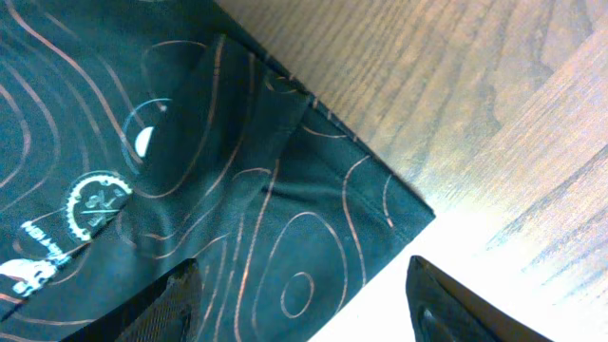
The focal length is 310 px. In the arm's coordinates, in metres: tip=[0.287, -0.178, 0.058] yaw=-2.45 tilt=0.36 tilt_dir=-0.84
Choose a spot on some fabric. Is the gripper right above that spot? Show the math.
Fabric: at (178, 157)
Going straight down, the gripper lands at: (303, 226)
Offset right in the picture ≈ -0.066 m
Offset up in the picture ≈ 0.036 m
Picture right, in the arm's axes = (cos(yaw), sin(yaw)) = (cos(-2.45), sin(-2.45)) = (-0.770, -0.638)
Picture up, in the arm's axes = (-sin(yaw), cos(yaw)) = (0.638, -0.770)
Move = offset right × picture right + offset up × picture up = -0.066 × (-0.770, -0.638) + 0.036 × (0.638, -0.770) = (0.074, 0.014) m
Target = tip + move = (0.287, -0.178) + (0.074, 0.014) = (0.361, -0.164) m
Distance to move = √(0.074² + 0.014²) = 0.075 m
Lined up (within 0.02 m)? 0.075 ≥ 0.02, so no
